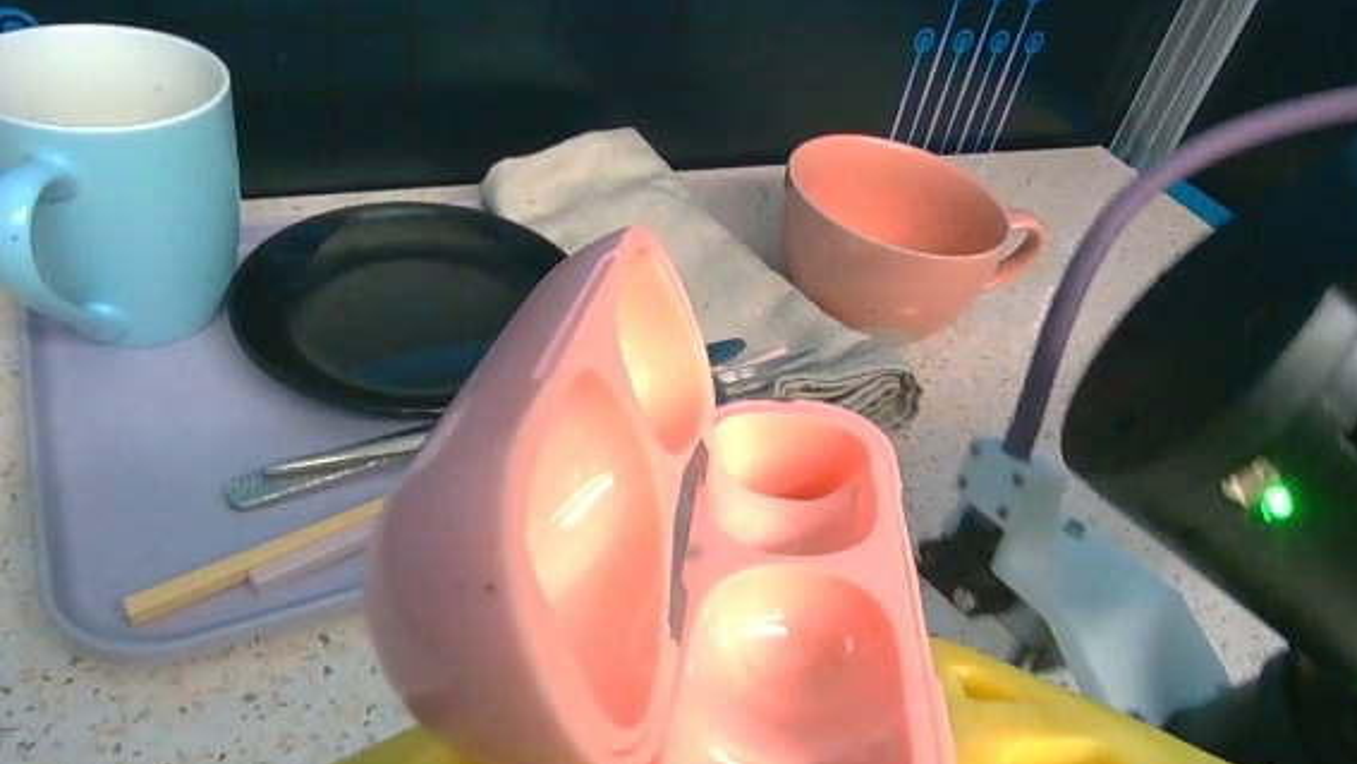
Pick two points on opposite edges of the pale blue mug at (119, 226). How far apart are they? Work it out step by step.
True size ≈ 12.2 cm
Opposite edges: (119, 27), (119, 343)
Size in the image = 343 - 27 = 316 px
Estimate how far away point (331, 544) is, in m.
0.317
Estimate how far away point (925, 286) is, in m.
0.443
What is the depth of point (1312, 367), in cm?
11.7
